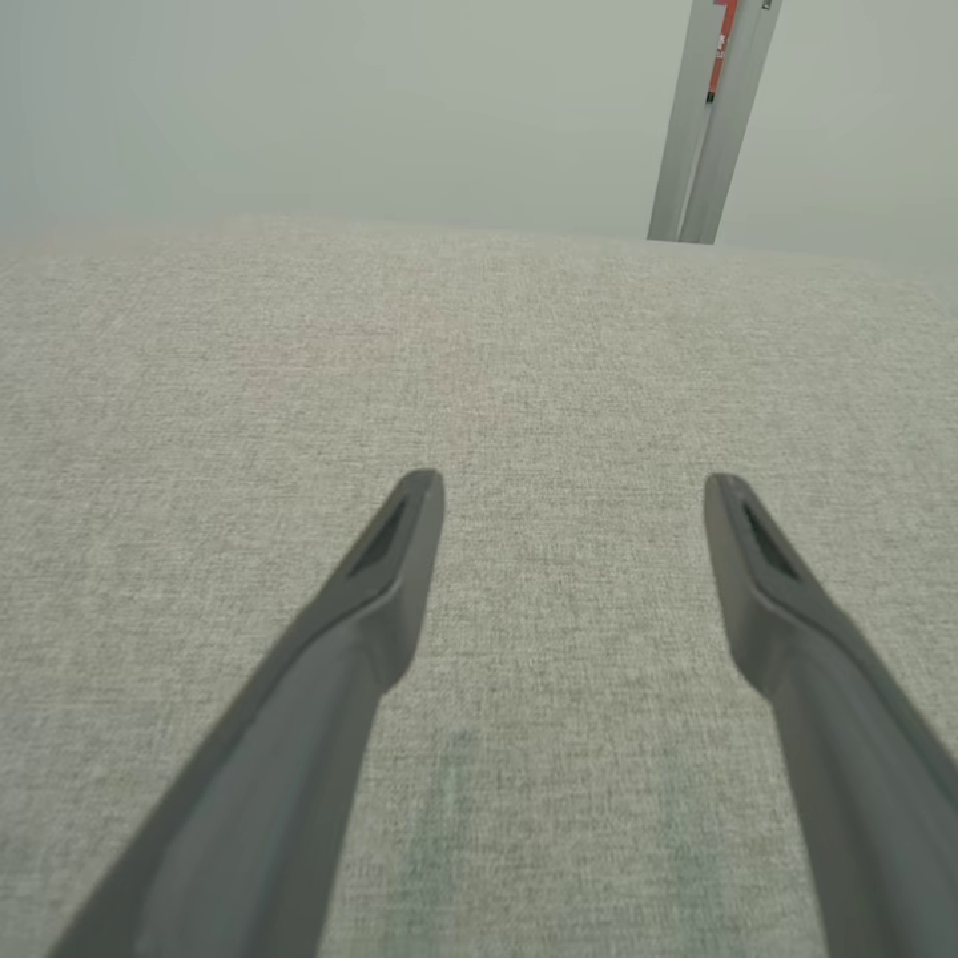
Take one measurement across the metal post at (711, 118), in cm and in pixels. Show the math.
Physical span ≈ 7.7 cm
Endpoints: (671, 111), (747, 126)
Apparent span = √((747 − 671)² + (126 − 111)²) = 77 px
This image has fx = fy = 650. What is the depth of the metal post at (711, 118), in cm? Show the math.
Depth = focal length × physical span / apparent span = 650 × 7.7 / 77 = 65.0 cm
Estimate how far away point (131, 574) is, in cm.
16.8
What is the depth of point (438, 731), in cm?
14.7
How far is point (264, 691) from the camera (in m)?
0.07
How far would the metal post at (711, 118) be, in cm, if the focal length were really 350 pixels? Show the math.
Depth = focal length × physical span / apparent span = 350 × 7.7 / 77 = 35.0 cm
